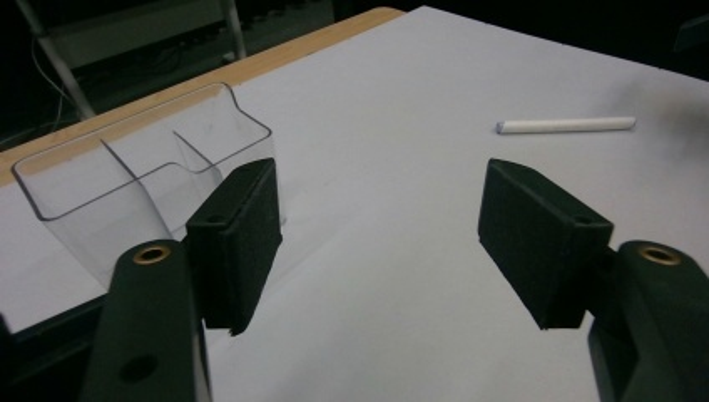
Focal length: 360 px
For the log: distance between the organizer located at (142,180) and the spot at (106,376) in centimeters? 16.5 cm
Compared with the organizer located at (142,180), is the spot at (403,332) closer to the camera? nope
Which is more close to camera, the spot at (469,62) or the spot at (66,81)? the spot at (469,62)
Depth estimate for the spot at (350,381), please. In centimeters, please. 21.3 cm
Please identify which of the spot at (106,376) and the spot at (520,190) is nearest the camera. the spot at (106,376)
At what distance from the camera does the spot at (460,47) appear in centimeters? 54.7 cm
